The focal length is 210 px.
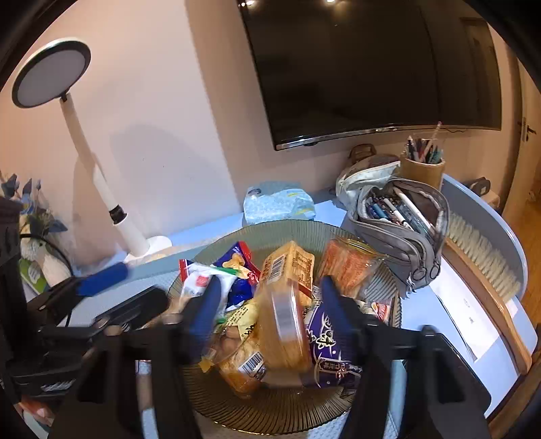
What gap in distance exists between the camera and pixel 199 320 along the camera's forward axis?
0.247 ft

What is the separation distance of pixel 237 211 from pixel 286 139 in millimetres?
229

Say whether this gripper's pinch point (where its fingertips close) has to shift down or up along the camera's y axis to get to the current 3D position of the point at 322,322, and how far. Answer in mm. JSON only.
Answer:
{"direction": "down", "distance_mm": 45}

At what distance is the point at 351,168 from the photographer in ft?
1.31

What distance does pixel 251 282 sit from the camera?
9.22 inches

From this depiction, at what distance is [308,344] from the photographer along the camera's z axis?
0.14m

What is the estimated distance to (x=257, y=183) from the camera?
457 millimetres

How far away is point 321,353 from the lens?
0.13m

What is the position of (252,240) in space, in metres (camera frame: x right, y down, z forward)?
(-0.023, 0.021, 0.294)

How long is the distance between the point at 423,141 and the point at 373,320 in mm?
369

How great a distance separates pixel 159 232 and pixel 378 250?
48.2cm

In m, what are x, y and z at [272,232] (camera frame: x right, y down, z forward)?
(0.006, 0.010, 0.295)

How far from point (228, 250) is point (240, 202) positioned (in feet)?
0.69

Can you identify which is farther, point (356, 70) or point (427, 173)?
point (427, 173)

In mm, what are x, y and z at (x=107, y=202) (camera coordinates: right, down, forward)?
(-336, -49, 338)

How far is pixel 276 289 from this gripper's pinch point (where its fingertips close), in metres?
0.06

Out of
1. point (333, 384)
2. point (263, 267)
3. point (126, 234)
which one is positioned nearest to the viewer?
point (333, 384)

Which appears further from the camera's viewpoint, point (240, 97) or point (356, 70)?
point (240, 97)

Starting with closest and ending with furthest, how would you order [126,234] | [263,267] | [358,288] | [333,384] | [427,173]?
[333,384] < [358,288] < [263,267] < [427,173] < [126,234]

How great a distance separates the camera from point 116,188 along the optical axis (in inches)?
15.27

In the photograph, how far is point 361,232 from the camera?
28.2 centimetres

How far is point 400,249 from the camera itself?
22.4 cm

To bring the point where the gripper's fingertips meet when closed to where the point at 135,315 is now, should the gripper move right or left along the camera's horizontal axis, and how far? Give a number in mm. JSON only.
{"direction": "left", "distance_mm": 72}

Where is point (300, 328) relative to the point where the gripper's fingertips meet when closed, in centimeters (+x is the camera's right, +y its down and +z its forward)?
(2.4, 4.4, 1.8)

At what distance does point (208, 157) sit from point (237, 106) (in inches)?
4.77

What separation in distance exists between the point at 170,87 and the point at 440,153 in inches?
20.34

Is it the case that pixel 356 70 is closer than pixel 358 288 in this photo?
No
